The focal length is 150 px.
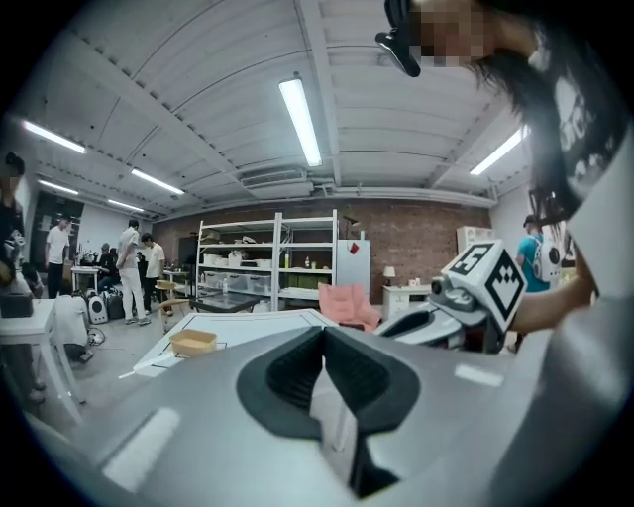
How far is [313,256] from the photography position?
3.056 meters

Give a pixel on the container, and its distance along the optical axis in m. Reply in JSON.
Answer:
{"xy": [192, 343], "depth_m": 0.424}

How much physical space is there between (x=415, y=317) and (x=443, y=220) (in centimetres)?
388.9

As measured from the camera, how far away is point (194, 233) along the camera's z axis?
11.123 ft

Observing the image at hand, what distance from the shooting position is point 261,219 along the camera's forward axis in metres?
3.445

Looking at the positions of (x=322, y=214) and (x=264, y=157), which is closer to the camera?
(x=264, y=157)

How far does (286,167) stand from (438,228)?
3.494 meters

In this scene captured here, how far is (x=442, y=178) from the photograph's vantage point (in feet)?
7.456

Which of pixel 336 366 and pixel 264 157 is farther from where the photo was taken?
pixel 264 157

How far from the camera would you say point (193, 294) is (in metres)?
3.320

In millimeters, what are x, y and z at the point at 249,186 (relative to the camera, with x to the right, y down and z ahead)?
(-1452, -1369, 2773)

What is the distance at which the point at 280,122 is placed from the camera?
5.294 feet

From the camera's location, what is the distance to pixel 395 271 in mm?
2913

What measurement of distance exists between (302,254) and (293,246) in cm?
45.1

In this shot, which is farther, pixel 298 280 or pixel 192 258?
pixel 192 258

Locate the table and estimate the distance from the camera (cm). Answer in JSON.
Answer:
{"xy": [248, 327], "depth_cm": 70.0}

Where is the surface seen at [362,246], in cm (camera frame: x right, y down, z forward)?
(69.5, -11.2, 239.8)

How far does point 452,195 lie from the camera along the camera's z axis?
255.3 centimetres

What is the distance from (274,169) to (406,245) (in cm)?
312.9
